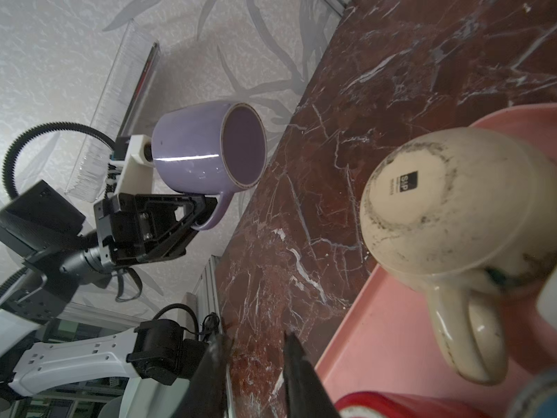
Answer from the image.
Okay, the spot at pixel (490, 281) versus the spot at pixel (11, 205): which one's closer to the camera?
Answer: spot at pixel (490, 281)
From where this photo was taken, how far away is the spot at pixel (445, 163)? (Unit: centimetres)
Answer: 13.5
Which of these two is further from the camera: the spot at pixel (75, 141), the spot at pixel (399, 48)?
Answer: spot at pixel (75, 141)
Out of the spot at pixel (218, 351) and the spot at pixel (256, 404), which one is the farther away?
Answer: spot at pixel (256, 404)
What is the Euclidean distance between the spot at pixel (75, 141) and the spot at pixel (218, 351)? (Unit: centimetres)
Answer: 67.2
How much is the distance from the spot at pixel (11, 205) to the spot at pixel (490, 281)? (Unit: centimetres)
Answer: 37.2
